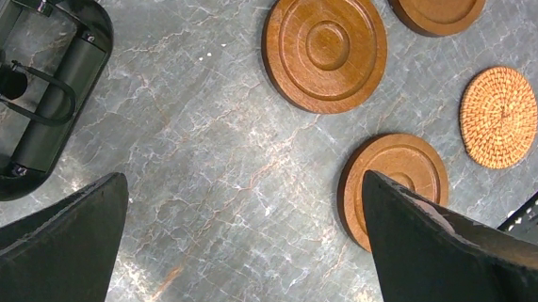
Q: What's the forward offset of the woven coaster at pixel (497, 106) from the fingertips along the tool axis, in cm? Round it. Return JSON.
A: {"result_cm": 18}
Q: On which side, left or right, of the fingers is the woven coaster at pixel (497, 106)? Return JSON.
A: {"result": "right"}
